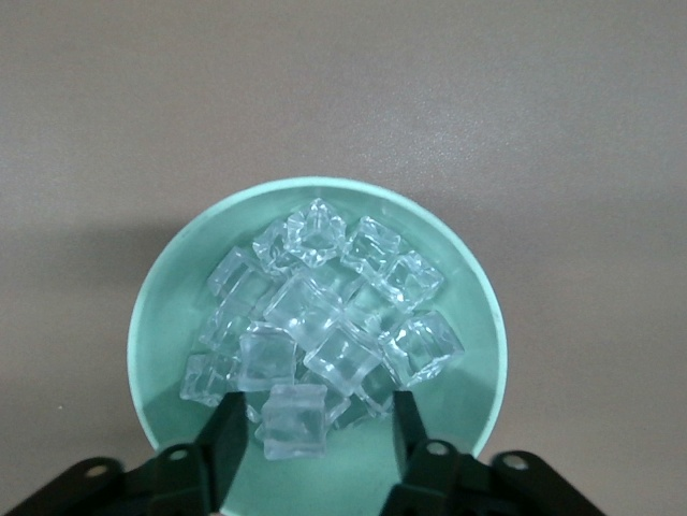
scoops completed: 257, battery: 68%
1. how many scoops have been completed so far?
257 scoops
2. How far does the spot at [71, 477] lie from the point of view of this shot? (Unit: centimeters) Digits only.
10.2
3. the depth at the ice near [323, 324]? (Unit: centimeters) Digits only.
17.4
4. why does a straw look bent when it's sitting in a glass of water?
light changes direction as it passes between water and air, which is called refraction.
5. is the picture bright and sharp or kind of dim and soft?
it's a bit dim and slightly soft, but everything is still easy to make out.
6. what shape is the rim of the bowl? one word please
round
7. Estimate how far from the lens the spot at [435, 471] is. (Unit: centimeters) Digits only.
10.4
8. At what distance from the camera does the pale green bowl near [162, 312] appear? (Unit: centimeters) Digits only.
15.6
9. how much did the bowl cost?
i can't tell what the bowl cost from a photo.
